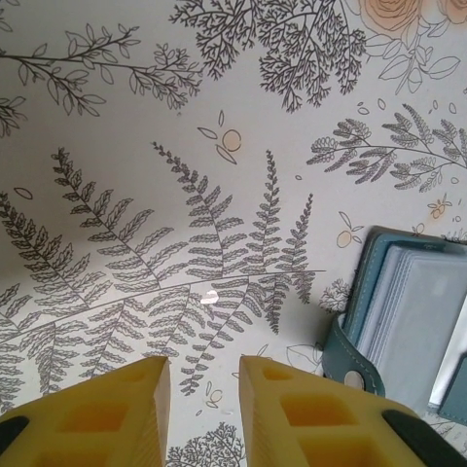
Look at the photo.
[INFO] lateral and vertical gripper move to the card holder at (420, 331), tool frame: right by 4.4 inches / down by 2.3 inches
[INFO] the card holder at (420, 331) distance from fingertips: 5.9 inches
